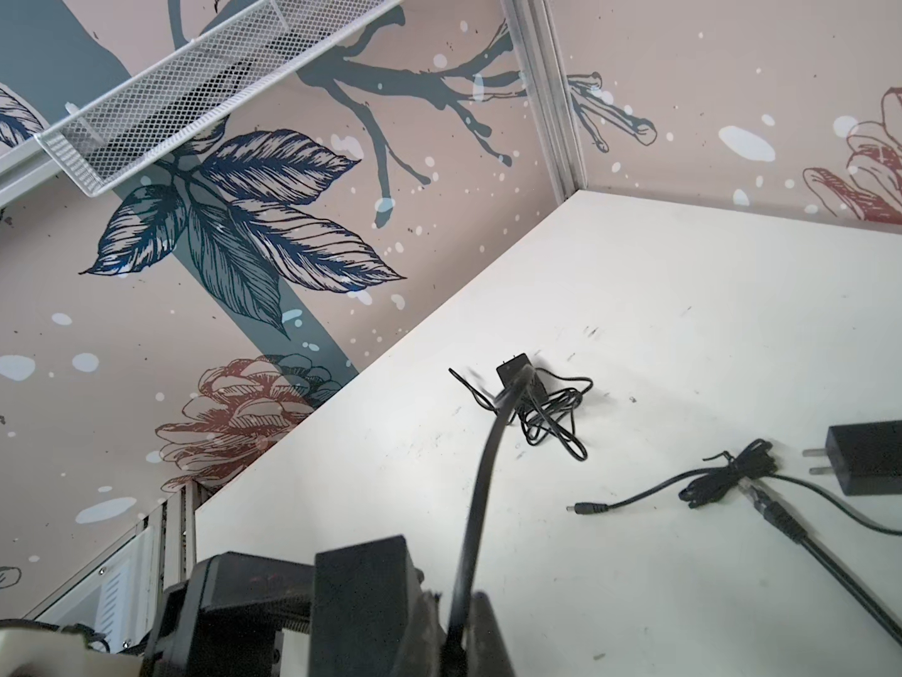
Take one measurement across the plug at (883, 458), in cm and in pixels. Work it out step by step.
Physical span ~ 4.1 cm
Opposite edges: (879, 494), (889, 421)
Apparent span = sqrt((889 - 879)**2 + (494 - 421)**2) = 74 px
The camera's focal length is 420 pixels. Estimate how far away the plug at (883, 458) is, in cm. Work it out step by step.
Distance = focal length * physical span / apparent span = 420 * 4.1 / 74 = 23.3 cm
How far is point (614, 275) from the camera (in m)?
0.498
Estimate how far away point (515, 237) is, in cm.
72.4
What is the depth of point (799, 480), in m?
0.280
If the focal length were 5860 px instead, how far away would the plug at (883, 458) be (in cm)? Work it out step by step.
Distance = focal length * physical span / apparent span = 5860 * 4.1 / 74 = 324.7 cm
